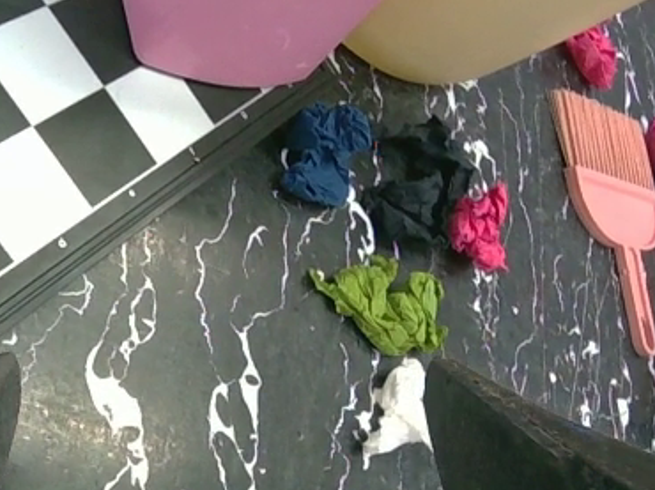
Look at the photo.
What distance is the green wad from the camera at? 32.8 centimeters
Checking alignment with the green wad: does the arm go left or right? Right
